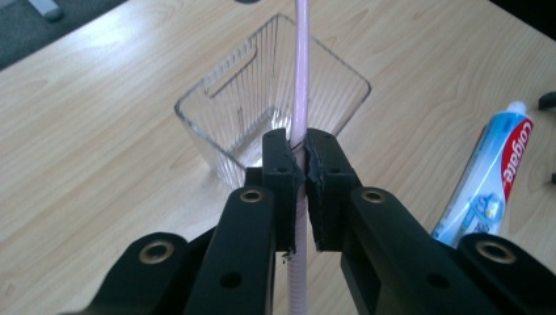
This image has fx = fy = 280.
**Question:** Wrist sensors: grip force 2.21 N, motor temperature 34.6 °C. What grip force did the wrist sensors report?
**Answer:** 2.21 N

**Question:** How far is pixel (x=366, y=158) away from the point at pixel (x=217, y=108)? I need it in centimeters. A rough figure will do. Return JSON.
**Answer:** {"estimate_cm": 17}

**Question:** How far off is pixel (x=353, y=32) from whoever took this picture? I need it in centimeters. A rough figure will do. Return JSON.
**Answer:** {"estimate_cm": 36}

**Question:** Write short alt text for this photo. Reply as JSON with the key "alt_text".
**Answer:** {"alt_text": "A black gripper holds a thin pinkish straw-like rod above a clear container, with a Colgate tube lying to the right."}

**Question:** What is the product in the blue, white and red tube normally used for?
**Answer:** It is normally used for cleaning teeth.

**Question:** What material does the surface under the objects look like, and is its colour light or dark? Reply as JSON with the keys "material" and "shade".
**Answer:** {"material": "wood grain", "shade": "light"}

